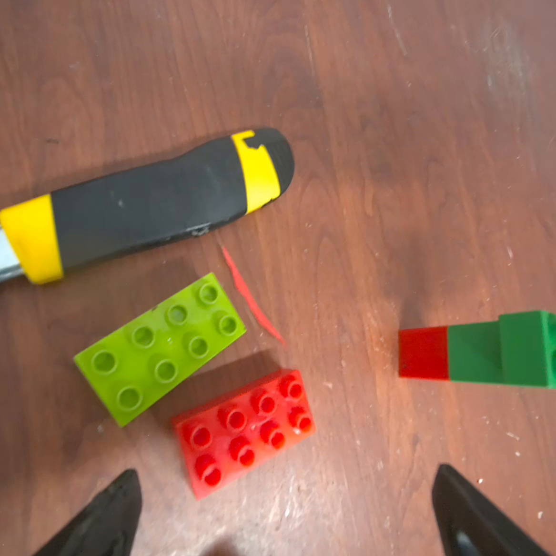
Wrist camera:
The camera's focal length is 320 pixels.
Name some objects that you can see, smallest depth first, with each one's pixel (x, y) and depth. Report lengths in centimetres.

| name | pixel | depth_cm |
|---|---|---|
| lime green toy brick | [133, 367] | 12.9 |
| red toy brick | [224, 439] | 14.2 |
| lime green toy brick | [474, 349] | 17.9 |
| red toy brick | [423, 352] | 20.7 |

